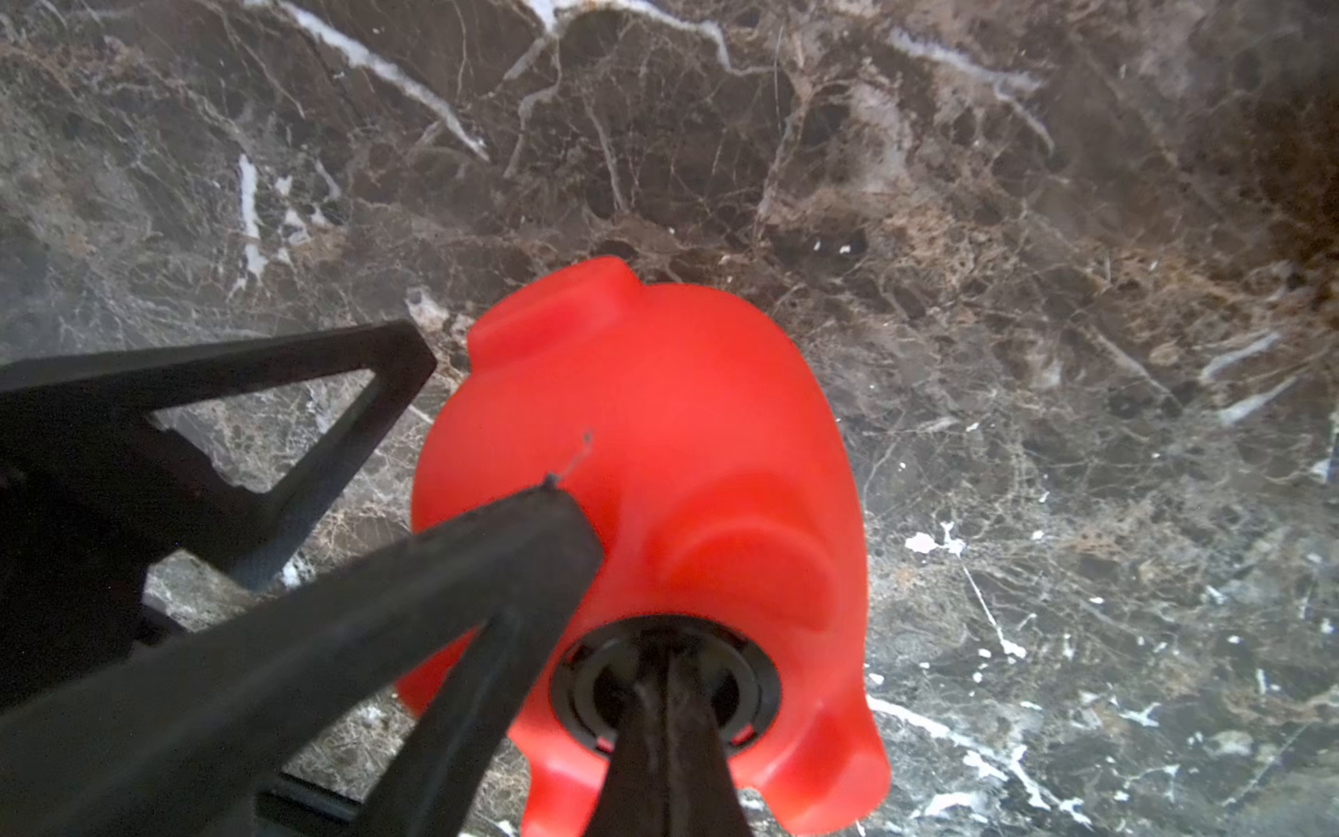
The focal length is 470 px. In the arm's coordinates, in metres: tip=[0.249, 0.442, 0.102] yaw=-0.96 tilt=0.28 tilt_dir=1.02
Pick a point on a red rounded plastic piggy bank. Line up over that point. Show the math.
Red rounded plastic piggy bank: pixel (653, 393)
Where the gripper would land: (696, 506)
Error right in the picture ≈ -0.003 m
Error up in the picture ≈ 0.056 m
Picture right, in the arm's axes = (cos(yaw), sin(yaw)) = (cos(-0.96), sin(-0.96)) = (0.574, -0.819)
Picture up, in the arm's axes = (-sin(yaw), cos(yaw)) = (0.819, 0.574)
Move = error right · picture right + error up · picture up = -0.003 · (0.574, -0.819) + 0.056 · (0.819, 0.574) = (0.044, 0.035) m
Target = tip + move = (0.249, 0.442) + (0.044, 0.035) = (0.293, 0.477) m
Distance to move = √(0.044² + 0.035²) = 0.056 m
Lined up before the move (within 0.02 m)? 0.056 ≥ 0.02, so no
